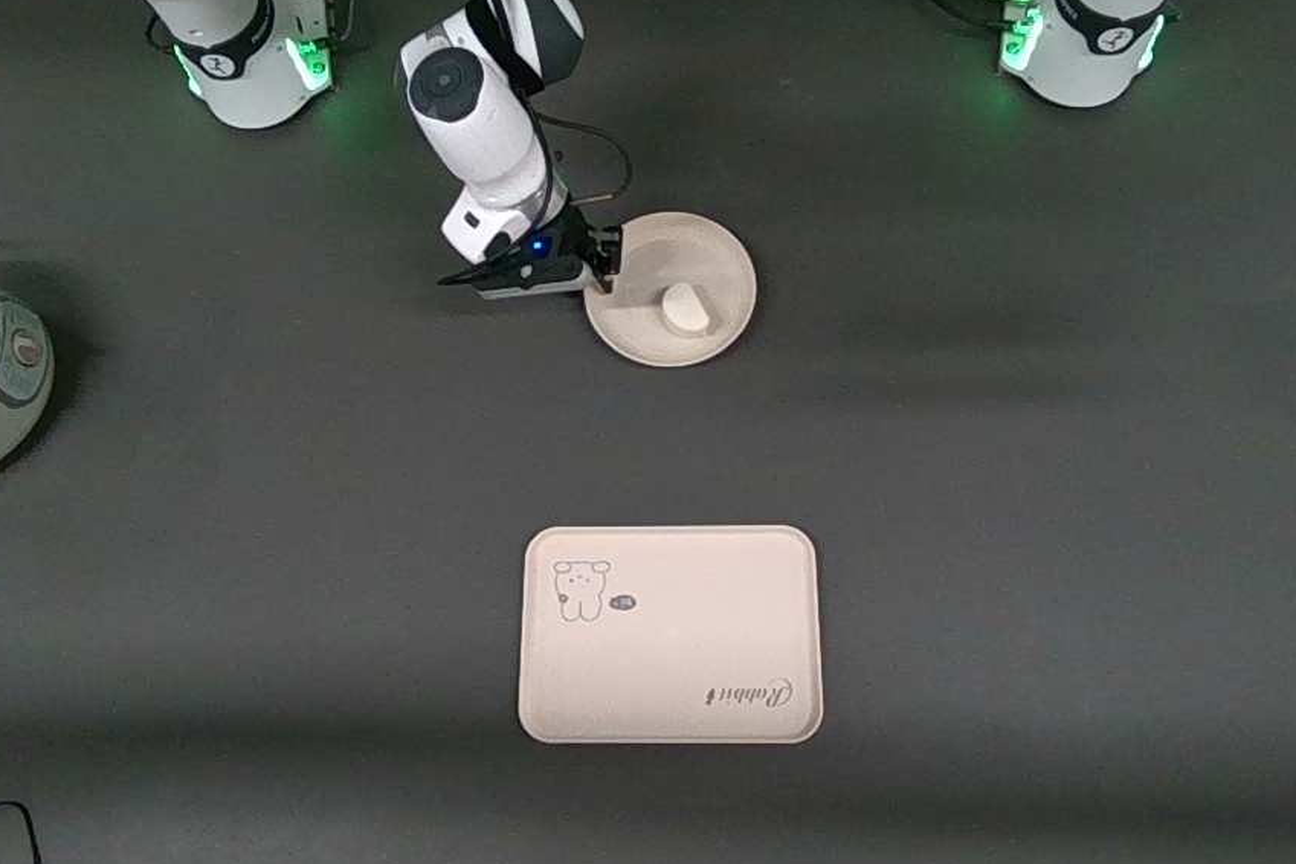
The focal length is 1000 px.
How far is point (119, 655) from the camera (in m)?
1.042
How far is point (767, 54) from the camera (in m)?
1.260
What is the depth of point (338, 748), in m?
0.999
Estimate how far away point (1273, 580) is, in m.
1.015
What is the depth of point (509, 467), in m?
1.098
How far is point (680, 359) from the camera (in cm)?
112.1
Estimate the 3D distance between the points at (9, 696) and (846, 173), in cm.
109.1
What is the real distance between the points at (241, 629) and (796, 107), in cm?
88.3
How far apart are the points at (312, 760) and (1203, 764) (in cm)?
87.2
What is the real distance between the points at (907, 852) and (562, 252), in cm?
67.3
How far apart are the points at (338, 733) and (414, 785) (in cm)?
9.5
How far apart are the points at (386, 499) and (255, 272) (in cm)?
33.9
